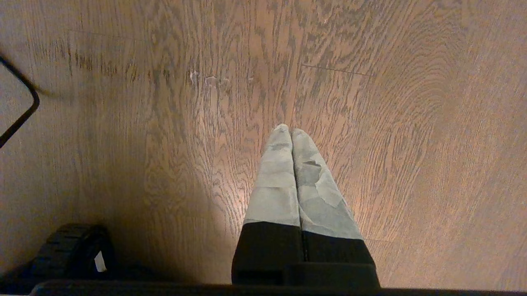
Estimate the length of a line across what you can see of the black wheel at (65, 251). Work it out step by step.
Physical span ≈ 14.7 cm
Edges: (39, 251), (114, 251)
Span in pixels = 114 - 39 = 75 px
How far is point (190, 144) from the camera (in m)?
0.51
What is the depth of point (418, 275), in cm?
62.6
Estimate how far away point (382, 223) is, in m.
0.58
